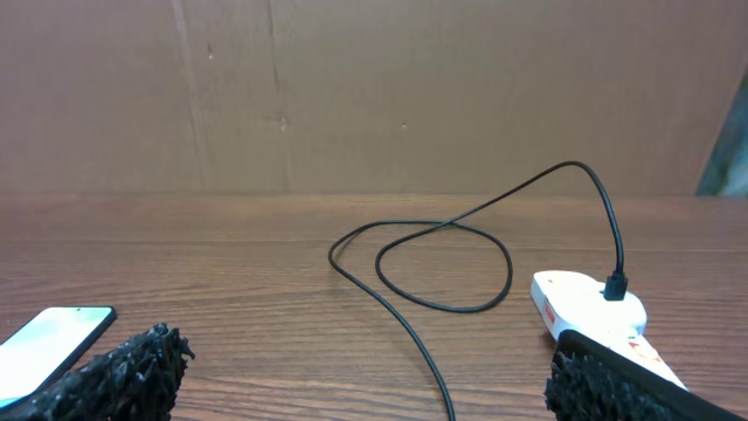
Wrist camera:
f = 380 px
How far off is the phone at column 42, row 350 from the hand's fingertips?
About 378 millimetres
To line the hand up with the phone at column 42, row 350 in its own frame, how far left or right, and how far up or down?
Left by 286 millimetres and down by 176 millimetres
